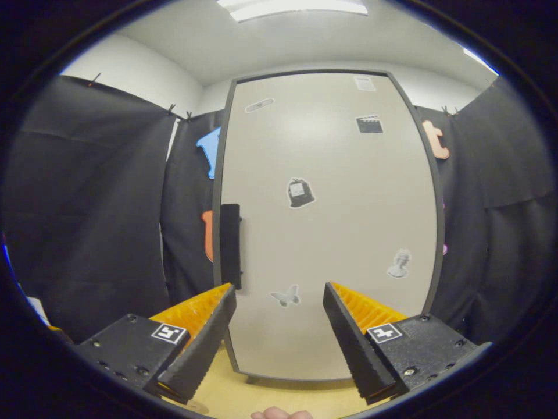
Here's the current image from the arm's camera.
<question>Could you estimate how far the spot at pixel x=285, y=89 is from the camera in centimeters?</question>
<answer>In this image, the depth of the spot at pixel x=285, y=89 is roughly 29.5 cm.</answer>
<question>Report the depth value at the spot at pixel x=195, y=85. (Unit: centimeters)</question>
<answer>The distance between the camera and the spot at pixel x=195, y=85 comes out to 142.2 cm.</answer>
<question>Give the depth of the spot at pixel x=269, y=142 relative to the camera. (Unit: centimeters)</question>
<answer>The spot at pixel x=269, y=142 is at a depth of 28.5 cm.</answer>
<question>quick q: the spot at pixel x=227, y=121 under 80 cm from the cam? Write 1 for yes and 0 for no.</question>
<answer>1</answer>
<question>Quick one: depth of the spot at pixel x=281, y=234 in centimeters?</question>
<answer>The z-distance from the camera to the spot at pixel x=281, y=234 is 26.3 cm.</answer>
